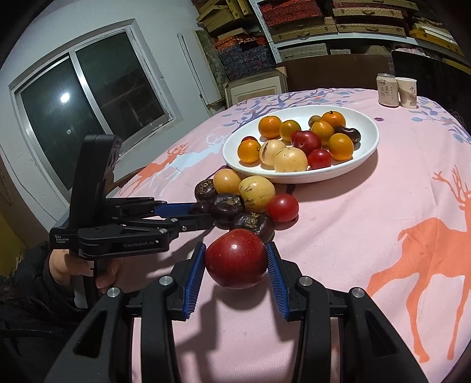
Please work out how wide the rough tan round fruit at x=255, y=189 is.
3.5 cm.
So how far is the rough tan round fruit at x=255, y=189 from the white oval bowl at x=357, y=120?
23.8 cm.
